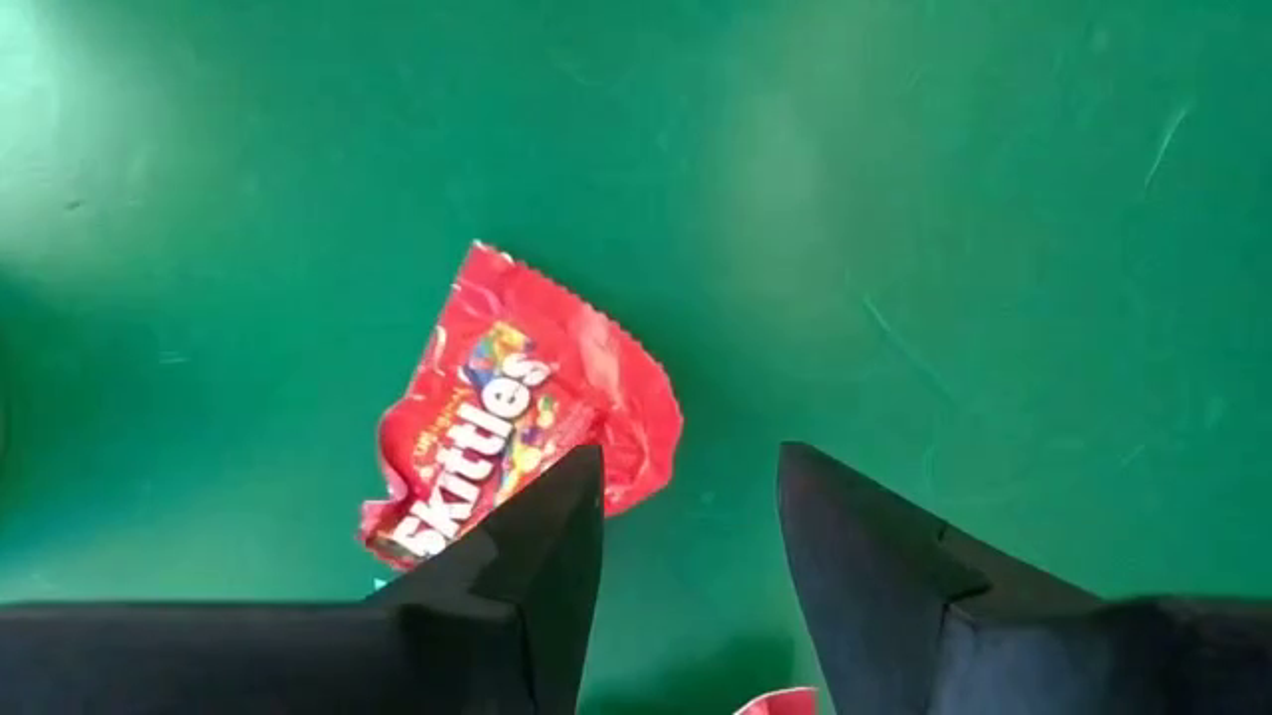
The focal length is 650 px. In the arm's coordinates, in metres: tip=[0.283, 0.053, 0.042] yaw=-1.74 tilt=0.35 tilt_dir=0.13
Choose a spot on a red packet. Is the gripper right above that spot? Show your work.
Red packet: at (515, 414)
Where the gripper would land: (703, 438)
Offset right in the picture ≈ -0.043 m
Offset up in the picture ≈ 0.007 m
Picture right, in the arm's axes = (cos(yaw), sin(yaw)) = (cos(-1.74), sin(-1.74)) = (-0.168, -0.986)
Picture up, in the arm's axes = (-sin(yaw), cos(yaw)) = (0.986, -0.168)
Move = offset right · picture right + offset up · picture up = -0.043 · (-0.168, -0.986) + 0.007 · (0.986, -0.168) = (0.014, 0.041) m
New position = tip + move = (0.283, 0.053) + (0.014, 0.041) = (0.297, 0.094) m
Length of the move = √(0.014² + 0.041²) = 0.043 m
Lined up (within 0.02 m)? 0.043 ≥ 0.02, so no
